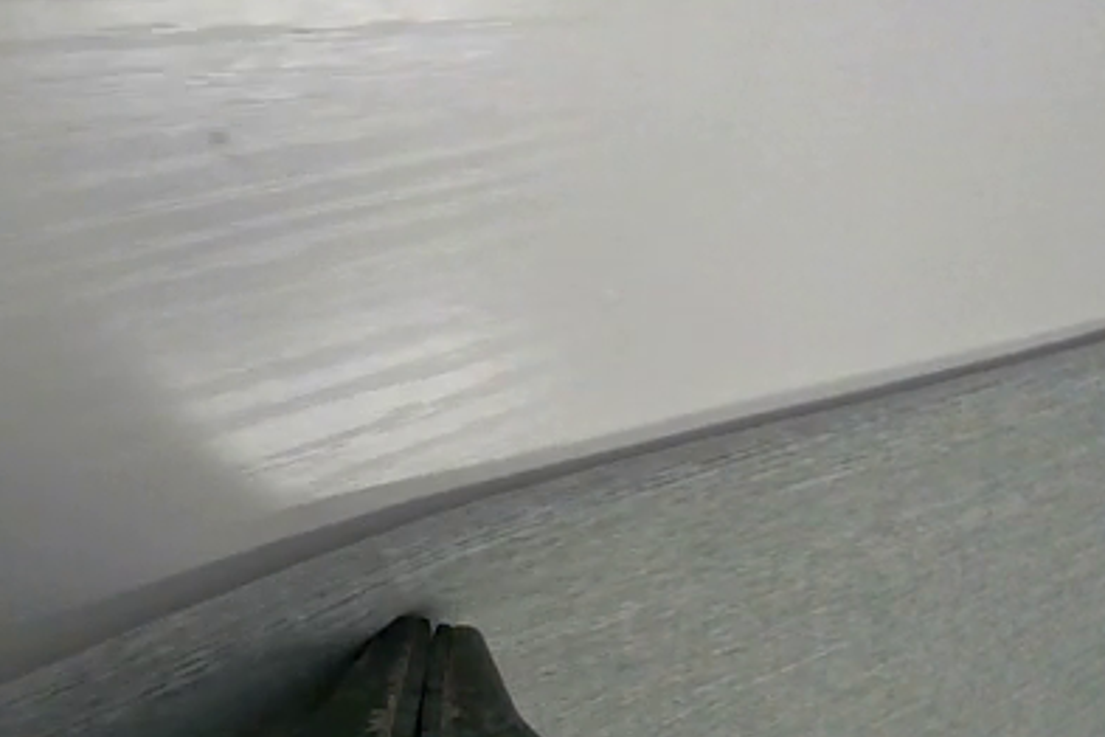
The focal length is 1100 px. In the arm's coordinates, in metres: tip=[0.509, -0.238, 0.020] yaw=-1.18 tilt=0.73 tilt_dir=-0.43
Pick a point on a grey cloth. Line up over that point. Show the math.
Grey cloth: pixel (1038, 600)
Where the gripper would land: (425, 633)
Offset right in the picture ~ 0.166 m
Offset up in the picture ~ -0.046 m (measured parallel to the ground, though from here the point appears above the landing spot)
Picture right, in the arm's axes = (cos(yaw), sin(yaw)) = (cos(-1.18), sin(-1.18)) = (0.381, -0.925)
Picture up, in the arm's axes = (-sin(yaw), cos(yaw)) = (0.925, 0.381)
Move = offset right * picture right + offset up * picture up = 0.166 * (0.381, -0.925) + (-0.046) * (0.925, 0.381) = (0.021, -0.171) m
Goal = tip + move = (0.509, -0.238) + (0.021, -0.171) = (0.530, -0.409) m
Distance to move = sqrt(0.021**2 + (-0.171)**2) = 0.172 m
Lined up before moving (within 0.02 m)? 0.172 >= 0.02, so no
